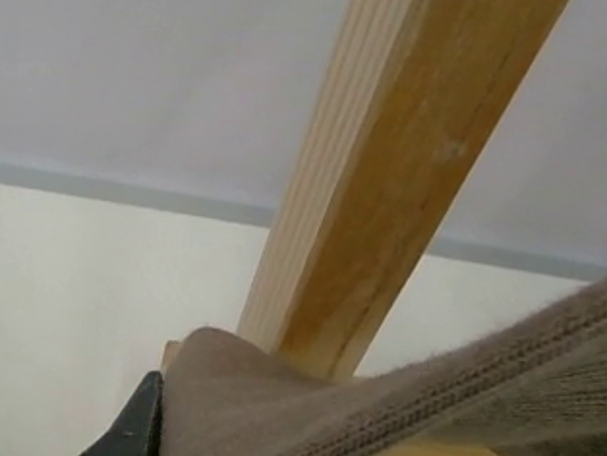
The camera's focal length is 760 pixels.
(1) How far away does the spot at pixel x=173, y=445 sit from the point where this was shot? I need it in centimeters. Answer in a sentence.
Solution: Along the camera's viewing axis, the spot at pixel x=173, y=445 is 10.4 centimeters out.
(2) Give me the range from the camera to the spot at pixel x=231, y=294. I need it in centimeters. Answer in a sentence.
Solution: The camera is separated from the spot at pixel x=231, y=294 by 47.4 centimeters.
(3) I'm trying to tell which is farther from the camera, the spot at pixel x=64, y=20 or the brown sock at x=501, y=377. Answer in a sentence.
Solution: Of the spot at pixel x=64, y=20 and the brown sock at x=501, y=377, the more distant from the viewpoint is the spot at pixel x=64, y=20.
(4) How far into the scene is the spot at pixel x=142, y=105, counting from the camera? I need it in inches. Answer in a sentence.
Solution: The spot at pixel x=142, y=105 is at a depth of 19.3 inches.
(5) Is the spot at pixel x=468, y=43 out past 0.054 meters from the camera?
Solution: Yes.
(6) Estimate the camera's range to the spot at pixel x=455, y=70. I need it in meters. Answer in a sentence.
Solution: The spot at pixel x=455, y=70 sits 0.098 meters from the camera.
